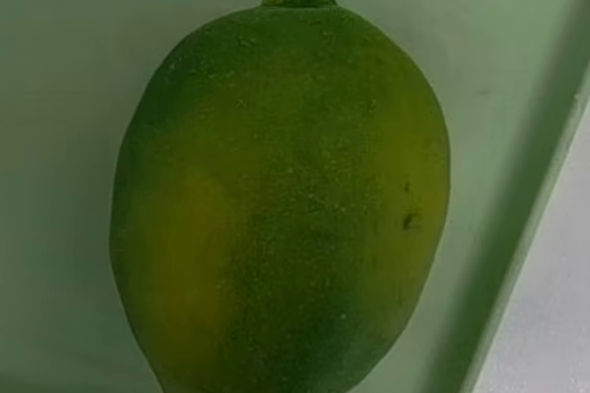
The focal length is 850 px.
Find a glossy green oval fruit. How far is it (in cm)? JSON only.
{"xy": [279, 214], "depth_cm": 13.9}
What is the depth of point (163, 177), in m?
0.147
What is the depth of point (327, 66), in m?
0.142
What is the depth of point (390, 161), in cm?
14.3
